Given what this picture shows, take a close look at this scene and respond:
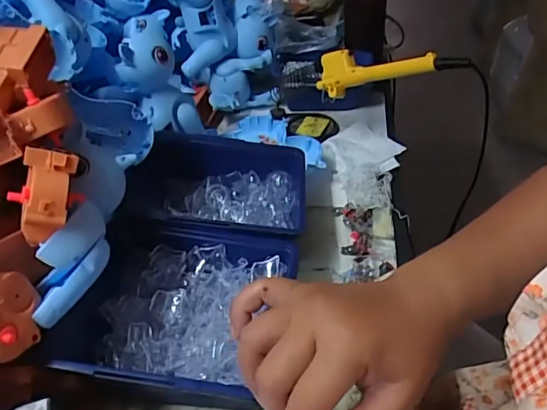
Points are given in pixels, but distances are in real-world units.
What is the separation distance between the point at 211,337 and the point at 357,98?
439mm

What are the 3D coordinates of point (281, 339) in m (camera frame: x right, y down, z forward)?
(0.004, 0.073, 0.265)

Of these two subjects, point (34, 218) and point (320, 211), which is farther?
point (320, 211)

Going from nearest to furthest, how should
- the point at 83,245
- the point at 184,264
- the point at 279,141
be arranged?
the point at 83,245 < the point at 184,264 < the point at 279,141

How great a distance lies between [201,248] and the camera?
418mm

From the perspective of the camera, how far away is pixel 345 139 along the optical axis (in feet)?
2.001

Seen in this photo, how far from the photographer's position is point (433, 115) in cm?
157.4

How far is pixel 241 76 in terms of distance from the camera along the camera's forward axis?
2.220ft

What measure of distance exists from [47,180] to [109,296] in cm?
11.9

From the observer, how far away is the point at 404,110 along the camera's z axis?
1.507 m

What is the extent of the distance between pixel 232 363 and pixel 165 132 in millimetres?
273

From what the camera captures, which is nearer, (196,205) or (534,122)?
(196,205)

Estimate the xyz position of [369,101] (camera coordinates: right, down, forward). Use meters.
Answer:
(0.139, -0.149, 0.695)

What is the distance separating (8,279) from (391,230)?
1.099ft

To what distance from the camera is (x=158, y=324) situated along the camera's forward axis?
379 mm

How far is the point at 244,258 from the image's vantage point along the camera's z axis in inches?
16.27

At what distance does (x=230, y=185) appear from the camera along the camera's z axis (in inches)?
21.10

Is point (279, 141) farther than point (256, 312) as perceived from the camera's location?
Yes

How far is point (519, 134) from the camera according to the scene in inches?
68.33

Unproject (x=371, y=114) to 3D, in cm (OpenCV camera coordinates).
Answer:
(13.7, -12.6, 67.5)

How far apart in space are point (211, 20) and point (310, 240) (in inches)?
13.95

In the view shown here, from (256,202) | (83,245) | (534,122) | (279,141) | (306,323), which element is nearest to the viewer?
(306,323)

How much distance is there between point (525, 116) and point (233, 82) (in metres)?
1.401
